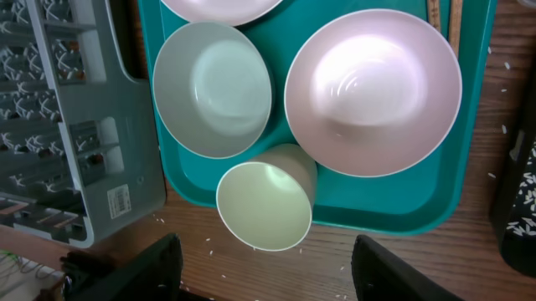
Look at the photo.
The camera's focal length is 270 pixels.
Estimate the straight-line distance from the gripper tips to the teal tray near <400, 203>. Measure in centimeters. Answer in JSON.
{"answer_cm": 20.2}
